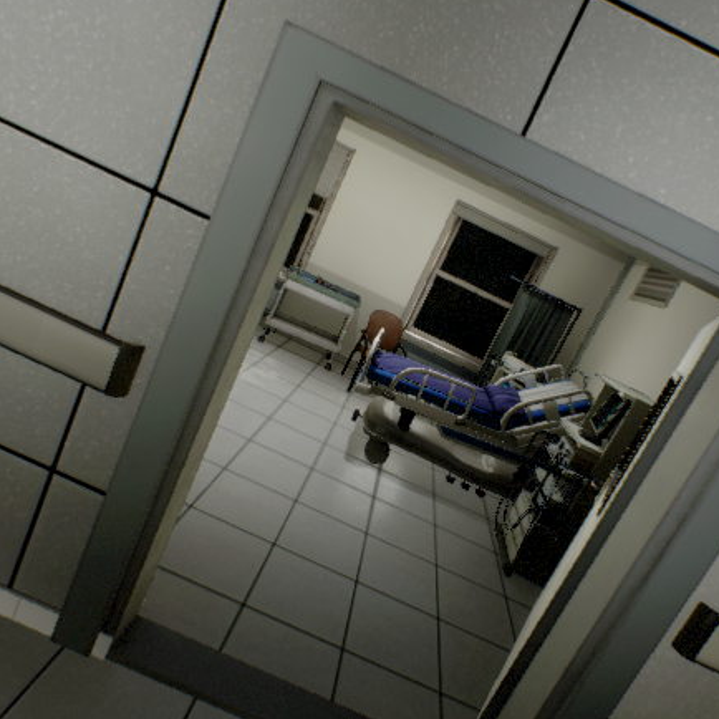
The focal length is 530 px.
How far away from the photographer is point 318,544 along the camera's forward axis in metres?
3.14

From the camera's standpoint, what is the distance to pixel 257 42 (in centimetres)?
151

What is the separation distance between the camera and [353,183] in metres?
6.36

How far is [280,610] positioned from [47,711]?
3.27 ft

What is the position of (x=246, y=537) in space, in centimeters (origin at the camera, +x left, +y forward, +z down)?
(60, 293, 96)

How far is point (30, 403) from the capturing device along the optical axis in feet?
6.03

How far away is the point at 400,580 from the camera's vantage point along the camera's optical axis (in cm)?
313

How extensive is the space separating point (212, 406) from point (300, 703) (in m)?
1.25

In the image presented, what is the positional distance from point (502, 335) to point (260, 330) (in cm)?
295

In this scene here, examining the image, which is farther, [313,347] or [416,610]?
[313,347]

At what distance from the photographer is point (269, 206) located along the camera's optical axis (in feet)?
5.14

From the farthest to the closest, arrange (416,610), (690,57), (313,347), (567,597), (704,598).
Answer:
(313,347) → (416,610) → (567,597) → (704,598) → (690,57)

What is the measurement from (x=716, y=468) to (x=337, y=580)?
2.00m

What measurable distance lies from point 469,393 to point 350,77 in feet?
10.6

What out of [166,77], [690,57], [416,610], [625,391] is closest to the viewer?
[690,57]

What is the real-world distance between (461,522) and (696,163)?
328 centimetres

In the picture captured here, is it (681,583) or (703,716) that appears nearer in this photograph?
(681,583)

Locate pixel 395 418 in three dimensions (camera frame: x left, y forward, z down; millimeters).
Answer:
(-315, 4491, 497)

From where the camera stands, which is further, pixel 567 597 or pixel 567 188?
pixel 567 597

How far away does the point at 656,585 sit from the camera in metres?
1.67

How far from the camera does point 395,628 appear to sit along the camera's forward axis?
108 inches

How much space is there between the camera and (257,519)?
3124 millimetres

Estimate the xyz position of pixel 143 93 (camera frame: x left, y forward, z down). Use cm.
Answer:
(62, 158, -77)
